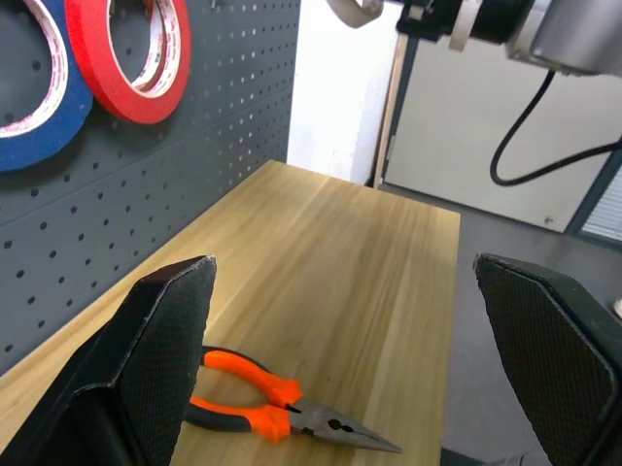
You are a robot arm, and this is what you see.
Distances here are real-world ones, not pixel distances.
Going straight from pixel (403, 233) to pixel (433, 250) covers 0.043 m.
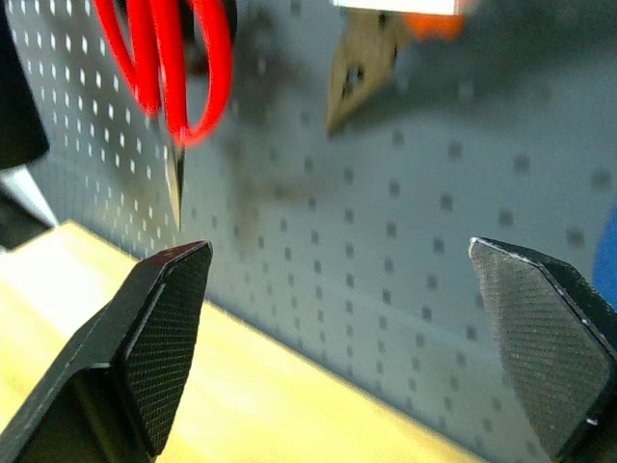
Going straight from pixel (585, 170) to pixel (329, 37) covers 0.115 m.
